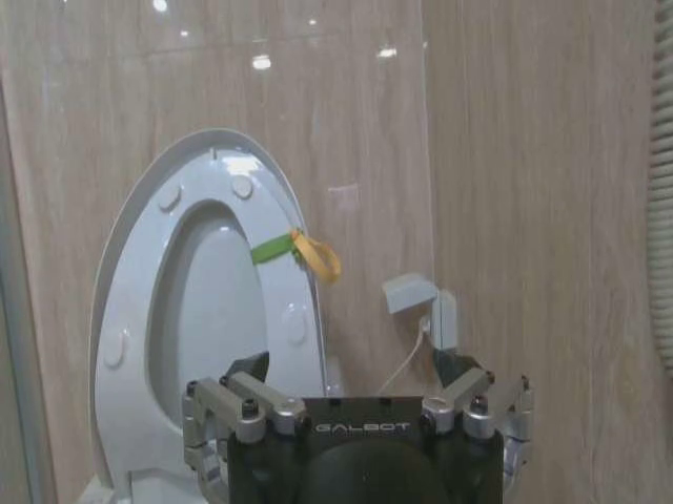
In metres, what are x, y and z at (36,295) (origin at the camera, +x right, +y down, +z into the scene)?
(-0.819, 0.078, 0.894)

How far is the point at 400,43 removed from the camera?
91.3 centimetres

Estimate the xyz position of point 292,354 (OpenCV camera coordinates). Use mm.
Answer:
(-78, 116, 540)

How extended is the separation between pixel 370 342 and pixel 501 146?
0.513 metres

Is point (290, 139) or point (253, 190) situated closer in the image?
point (253, 190)

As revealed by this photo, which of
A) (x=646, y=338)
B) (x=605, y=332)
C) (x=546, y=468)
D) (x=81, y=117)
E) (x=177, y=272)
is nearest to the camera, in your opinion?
(x=646, y=338)

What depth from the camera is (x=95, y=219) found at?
2.943ft

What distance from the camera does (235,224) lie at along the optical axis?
0.642m

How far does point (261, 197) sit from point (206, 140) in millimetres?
165

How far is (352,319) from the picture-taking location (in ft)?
3.065

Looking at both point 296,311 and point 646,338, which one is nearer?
point 646,338

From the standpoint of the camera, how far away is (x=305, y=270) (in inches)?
22.32

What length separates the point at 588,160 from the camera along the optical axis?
39.5cm

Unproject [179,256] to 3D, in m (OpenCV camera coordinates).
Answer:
(-0.299, 0.000, 0.621)

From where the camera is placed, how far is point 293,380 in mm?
536

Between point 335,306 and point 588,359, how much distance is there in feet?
2.002

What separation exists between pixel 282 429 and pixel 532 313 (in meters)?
0.514

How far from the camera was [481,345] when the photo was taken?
0.701 m

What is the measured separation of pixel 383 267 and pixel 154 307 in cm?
56.0

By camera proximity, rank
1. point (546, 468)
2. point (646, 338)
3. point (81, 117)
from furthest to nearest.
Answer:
point (81, 117) → point (546, 468) → point (646, 338)

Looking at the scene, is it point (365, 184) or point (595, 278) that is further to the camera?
point (365, 184)

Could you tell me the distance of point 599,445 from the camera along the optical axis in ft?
1.322

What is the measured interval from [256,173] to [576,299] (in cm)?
51.9
